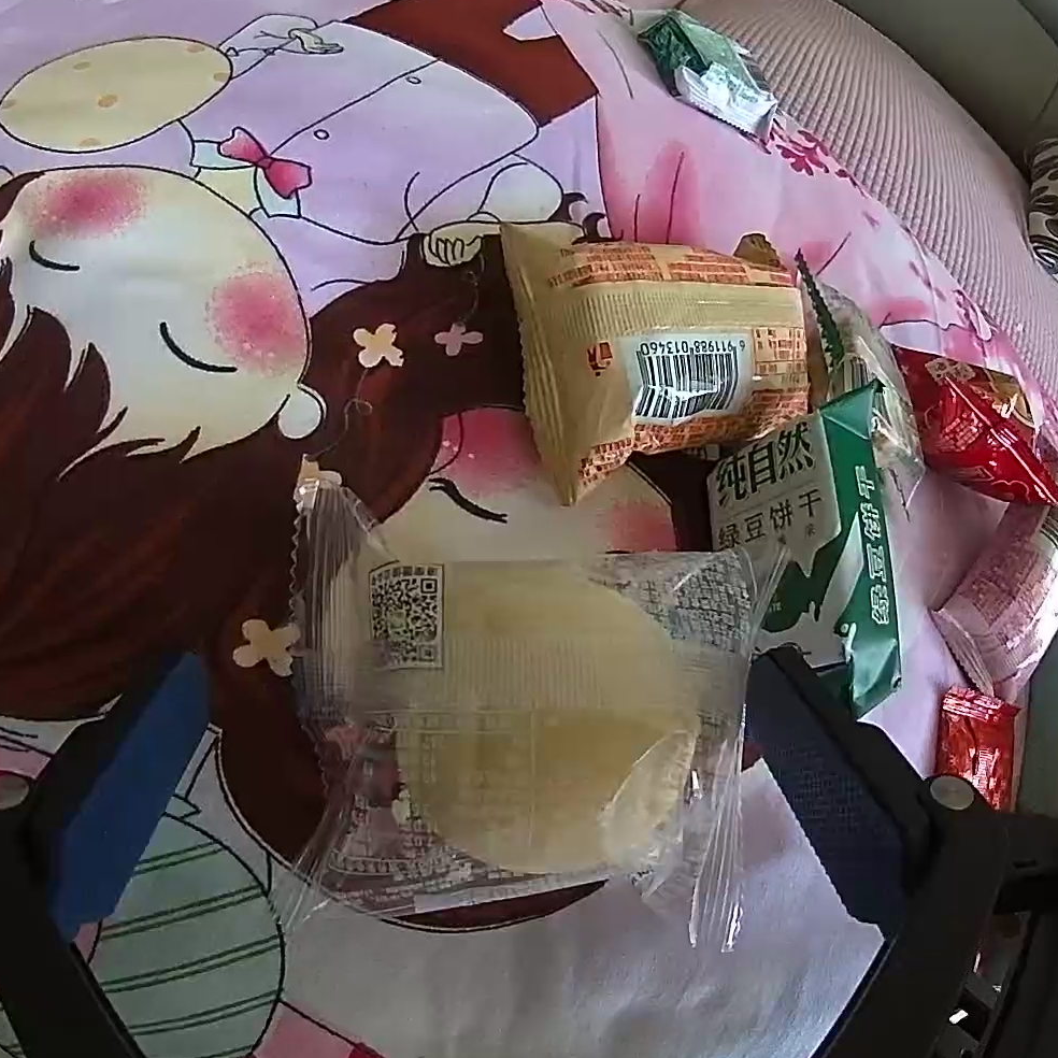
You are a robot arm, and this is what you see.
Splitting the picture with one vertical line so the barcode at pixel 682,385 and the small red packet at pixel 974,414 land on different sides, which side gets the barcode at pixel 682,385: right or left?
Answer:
left
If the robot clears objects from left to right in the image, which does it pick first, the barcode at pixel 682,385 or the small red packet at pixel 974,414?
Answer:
the barcode
